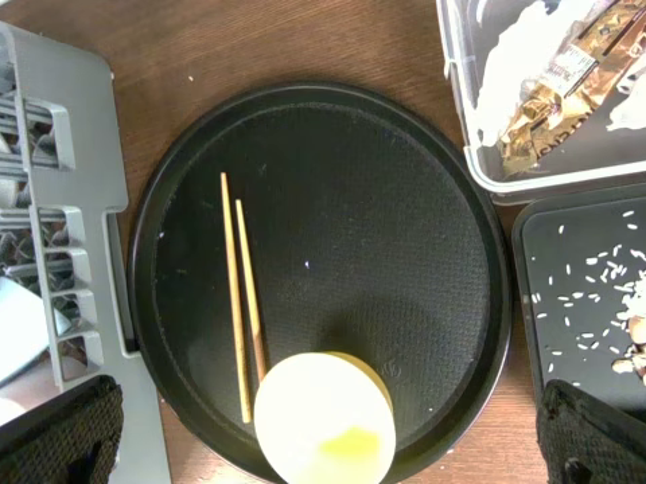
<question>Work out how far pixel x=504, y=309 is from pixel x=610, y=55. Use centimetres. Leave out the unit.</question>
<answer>18.7</answer>
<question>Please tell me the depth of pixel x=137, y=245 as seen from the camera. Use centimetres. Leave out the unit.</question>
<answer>44.5</answer>
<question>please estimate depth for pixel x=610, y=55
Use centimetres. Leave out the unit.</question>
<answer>28.1</answer>
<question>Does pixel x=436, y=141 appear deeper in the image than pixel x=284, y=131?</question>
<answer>no</answer>
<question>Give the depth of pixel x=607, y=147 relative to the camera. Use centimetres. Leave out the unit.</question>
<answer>30.4</answer>
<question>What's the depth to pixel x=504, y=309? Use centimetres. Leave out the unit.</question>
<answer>33.0</answer>
